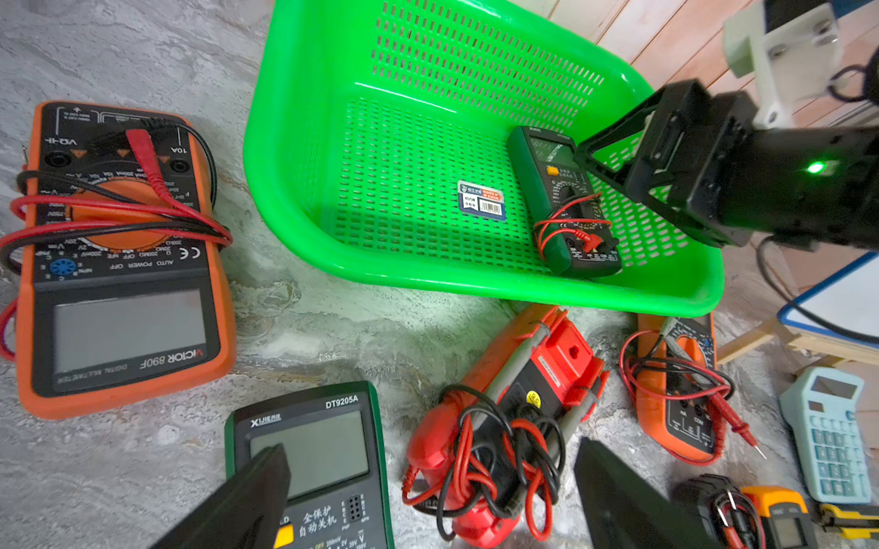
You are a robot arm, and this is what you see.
By how much should the gripper move forward to bring its tips level with the dark multimeter near <325, 422>? Report lengths in centimeters. Reply in plain English. -> Looks like 6.8 cm.
Give the fingertip-relative position of the green basket near <398, 88>, gripper frame. Report lengths in centimeters. Reply in plain English. -> The move is 3.4 cm to the left, 11.0 cm up and 30.3 cm forward.
what's the side-to-side gap from the fingers to the dark multimeter near <325, 422>
Report lengths in centimeters. Reply in plain English. -> It comes to 6.4 cm to the left.
